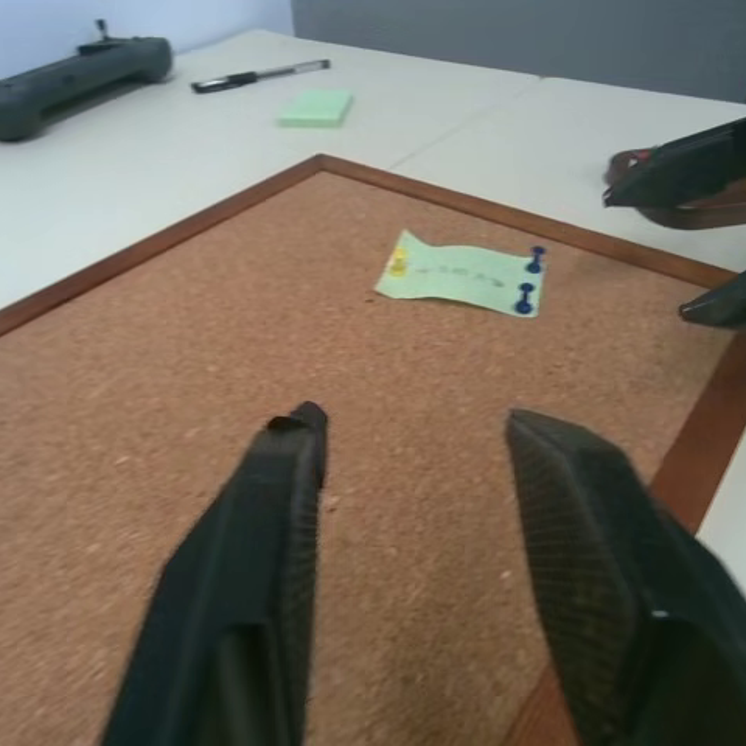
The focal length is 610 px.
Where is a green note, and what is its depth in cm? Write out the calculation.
Position in the image: (474, 275)
Opposite edges: (387, 262), (542, 288)
Span in the image = √((542 − 387)² + (288 − 262)²) = 157 px
Physical span ≈ 8.3 cm
Depth = focal length × physical span / span in the image = 610 × 8.3 / 157 = 32.2 cm
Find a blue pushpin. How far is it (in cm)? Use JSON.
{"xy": [522, 306], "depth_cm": 29.7}
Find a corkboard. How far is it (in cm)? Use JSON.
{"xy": [52, 443], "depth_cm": 24.3}
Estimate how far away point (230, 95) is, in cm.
61.4
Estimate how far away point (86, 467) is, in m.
0.232
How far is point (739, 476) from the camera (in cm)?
22.2
